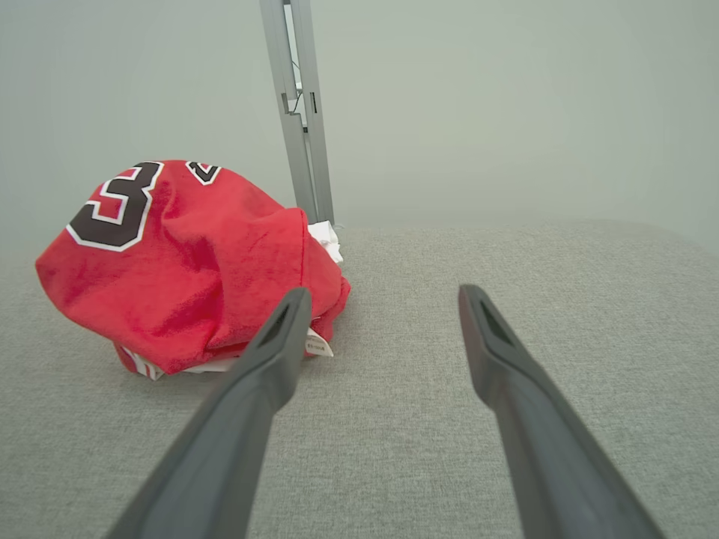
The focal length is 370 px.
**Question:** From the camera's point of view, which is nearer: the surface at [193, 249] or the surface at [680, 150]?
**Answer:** The surface at [193, 249] sits closer.

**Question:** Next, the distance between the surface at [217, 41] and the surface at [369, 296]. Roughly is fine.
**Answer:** Around 57 centimeters, point to point.

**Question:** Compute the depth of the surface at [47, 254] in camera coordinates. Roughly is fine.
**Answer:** 22 centimeters, roughly.

